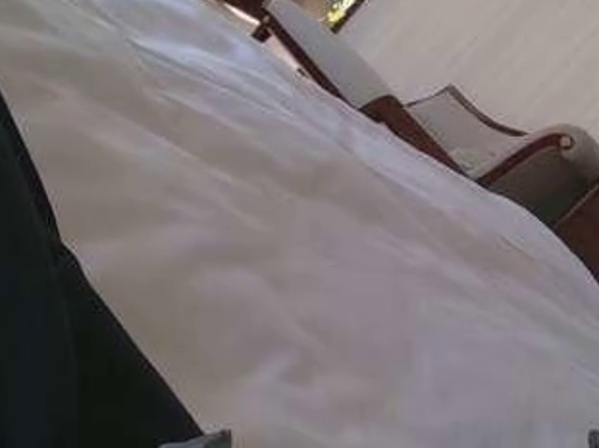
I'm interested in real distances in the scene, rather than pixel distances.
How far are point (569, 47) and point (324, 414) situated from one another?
3.814m

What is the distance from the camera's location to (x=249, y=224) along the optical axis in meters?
0.434

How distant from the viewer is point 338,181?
1.969 ft

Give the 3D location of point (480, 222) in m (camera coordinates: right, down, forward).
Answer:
(0.225, -0.002, 0.919)

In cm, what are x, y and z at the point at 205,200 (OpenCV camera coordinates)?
(-4.9, -1.2, 41.1)

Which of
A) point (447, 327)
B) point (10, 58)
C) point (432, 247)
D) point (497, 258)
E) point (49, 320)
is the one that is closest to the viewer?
point (49, 320)

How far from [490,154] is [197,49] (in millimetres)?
2755

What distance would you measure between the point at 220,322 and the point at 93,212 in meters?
0.069

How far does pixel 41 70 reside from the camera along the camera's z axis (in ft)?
1.270

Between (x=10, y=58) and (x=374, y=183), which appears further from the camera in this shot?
(x=374, y=183)

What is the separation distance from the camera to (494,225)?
3.260 feet

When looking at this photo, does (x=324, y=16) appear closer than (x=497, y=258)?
No

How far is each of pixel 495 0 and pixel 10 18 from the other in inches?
158.55

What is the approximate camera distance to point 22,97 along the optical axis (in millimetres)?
353

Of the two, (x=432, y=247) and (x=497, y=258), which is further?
(x=497, y=258)

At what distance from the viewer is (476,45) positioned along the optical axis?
4.091 meters

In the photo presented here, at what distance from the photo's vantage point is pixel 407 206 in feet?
2.328

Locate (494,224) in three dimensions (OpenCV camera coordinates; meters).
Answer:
(0.267, 0.000, 1.016)

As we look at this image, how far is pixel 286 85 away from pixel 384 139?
273 mm

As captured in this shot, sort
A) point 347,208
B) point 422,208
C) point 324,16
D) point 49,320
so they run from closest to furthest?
point 49,320 → point 347,208 → point 422,208 → point 324,16

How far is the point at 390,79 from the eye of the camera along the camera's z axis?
4396mm

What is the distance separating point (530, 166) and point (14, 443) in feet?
9.898

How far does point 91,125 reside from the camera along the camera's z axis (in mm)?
379
